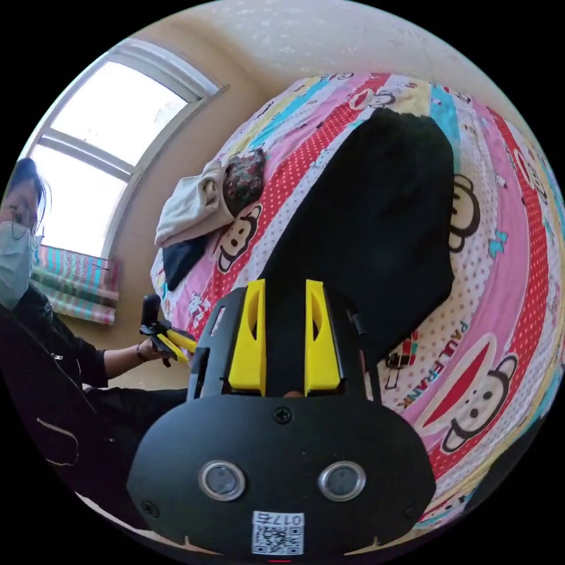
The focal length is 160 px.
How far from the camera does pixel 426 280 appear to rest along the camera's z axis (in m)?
0.171

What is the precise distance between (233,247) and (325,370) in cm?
39.0

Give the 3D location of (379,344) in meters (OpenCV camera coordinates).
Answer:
(0.137, 0.076, 0.196)

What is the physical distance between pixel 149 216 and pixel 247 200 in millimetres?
1025

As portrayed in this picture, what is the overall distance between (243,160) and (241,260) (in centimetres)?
37.1

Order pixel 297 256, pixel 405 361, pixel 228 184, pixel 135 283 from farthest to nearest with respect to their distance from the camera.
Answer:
pixel 135 283
pixel 228 184
pixel 297 256
pixel 405 361

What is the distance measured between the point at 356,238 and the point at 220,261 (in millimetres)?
332

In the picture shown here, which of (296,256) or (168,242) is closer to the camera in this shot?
(296,256)

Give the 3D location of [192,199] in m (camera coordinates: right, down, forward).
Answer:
(-0.233, -0.237, 0.356)

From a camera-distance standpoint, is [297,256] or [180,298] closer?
[297,256]

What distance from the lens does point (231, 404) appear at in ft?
0.154

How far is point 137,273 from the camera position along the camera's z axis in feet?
3.404

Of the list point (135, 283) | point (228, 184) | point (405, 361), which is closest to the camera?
point (405, 361)

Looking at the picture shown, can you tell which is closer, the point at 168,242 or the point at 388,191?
the point at 388,191

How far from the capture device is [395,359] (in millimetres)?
187

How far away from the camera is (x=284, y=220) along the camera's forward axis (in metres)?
0.325

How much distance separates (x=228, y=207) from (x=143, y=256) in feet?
3.653

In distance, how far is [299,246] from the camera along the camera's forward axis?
10.55 inches

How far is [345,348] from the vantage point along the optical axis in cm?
7.2

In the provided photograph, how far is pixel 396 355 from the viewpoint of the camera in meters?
0.188

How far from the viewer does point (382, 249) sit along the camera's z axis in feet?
0.678

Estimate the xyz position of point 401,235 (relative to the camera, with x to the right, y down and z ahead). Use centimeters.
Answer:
(17.4, -7.8, 19.2)

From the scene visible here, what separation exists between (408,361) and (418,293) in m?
0.096
